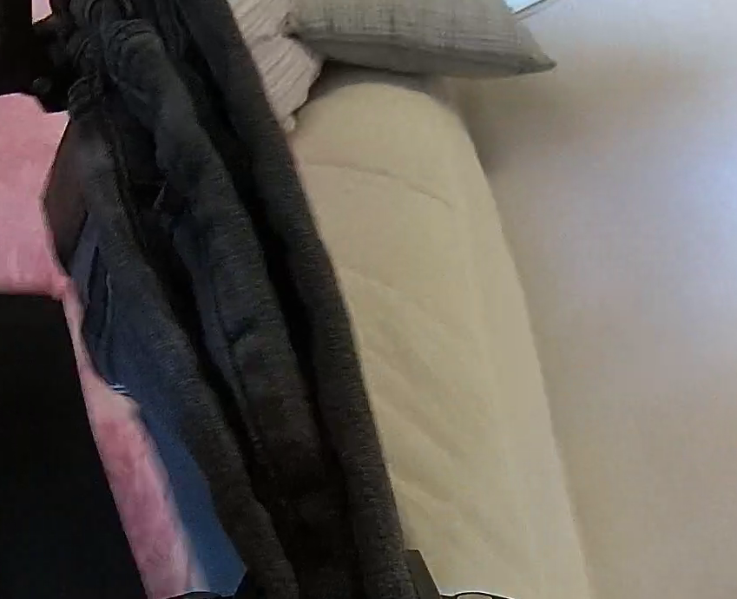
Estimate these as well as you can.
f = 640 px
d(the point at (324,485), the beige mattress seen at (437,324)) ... 0.439 metres
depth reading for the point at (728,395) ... 0.519 metres
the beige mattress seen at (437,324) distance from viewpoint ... 0.536 metres
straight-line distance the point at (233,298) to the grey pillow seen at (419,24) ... 0.890 metres
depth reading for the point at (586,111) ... 0.926 metres
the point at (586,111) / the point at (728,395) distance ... 0.549 metres
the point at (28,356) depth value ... 0.358 metres
